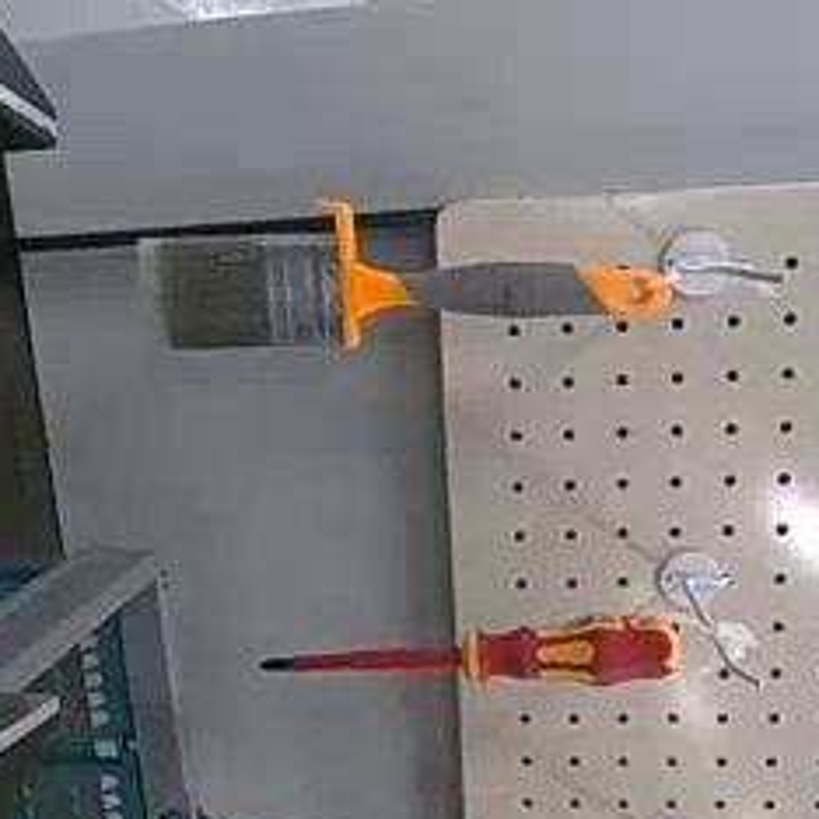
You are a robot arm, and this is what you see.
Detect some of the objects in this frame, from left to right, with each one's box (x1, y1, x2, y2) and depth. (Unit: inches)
red screwdriver: [262, 616, 682, 686], 14.1 in
white hook: [654, 553, 763, 690], 16.8 in
white hook: [658, 231, 784, 298], 13.3 in

